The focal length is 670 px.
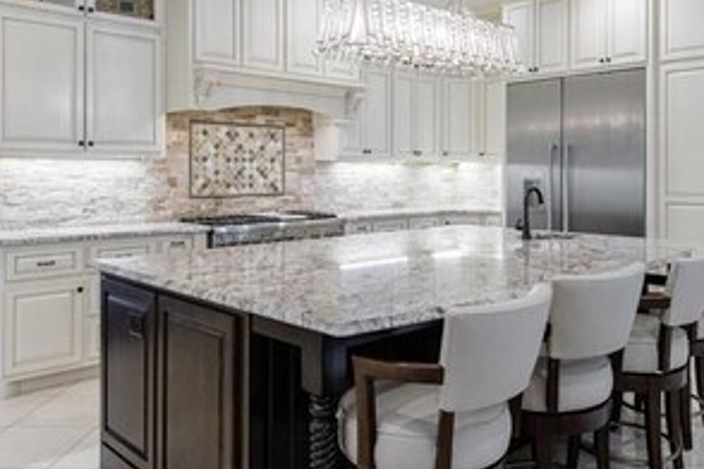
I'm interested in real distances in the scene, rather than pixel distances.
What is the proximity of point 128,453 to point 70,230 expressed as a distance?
177 cm

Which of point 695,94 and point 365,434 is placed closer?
point 365,434

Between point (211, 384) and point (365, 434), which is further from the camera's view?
point (211, 384)

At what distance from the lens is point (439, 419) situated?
5.77ft

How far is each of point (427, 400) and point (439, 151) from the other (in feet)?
15.2

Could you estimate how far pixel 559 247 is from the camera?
3.20 meters

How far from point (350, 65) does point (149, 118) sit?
1.59 m

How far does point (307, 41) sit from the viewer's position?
4956 millimetres

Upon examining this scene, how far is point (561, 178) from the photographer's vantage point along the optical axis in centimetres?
530

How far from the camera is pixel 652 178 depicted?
4749mm

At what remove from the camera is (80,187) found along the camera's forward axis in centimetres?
456

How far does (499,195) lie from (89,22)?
417cm

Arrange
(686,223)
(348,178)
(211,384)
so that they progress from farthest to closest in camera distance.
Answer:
(348,178)
(686,223)
(211,384)

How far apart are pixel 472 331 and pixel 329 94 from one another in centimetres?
401

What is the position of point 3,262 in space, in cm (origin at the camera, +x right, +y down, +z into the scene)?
(-187, 12, 381)

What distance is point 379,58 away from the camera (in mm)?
3124

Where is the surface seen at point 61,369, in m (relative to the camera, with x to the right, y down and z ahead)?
(-1.66, 0.75, 4.10)

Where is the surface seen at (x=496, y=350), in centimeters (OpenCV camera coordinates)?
(37, 29, 170)

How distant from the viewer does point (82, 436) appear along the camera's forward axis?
11.2 feet

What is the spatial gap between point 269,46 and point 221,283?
117 inches

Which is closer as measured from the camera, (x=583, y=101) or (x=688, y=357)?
(x=688, y=357)

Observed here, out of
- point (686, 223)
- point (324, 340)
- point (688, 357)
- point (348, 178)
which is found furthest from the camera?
point (348, 178)

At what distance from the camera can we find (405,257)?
2.83m
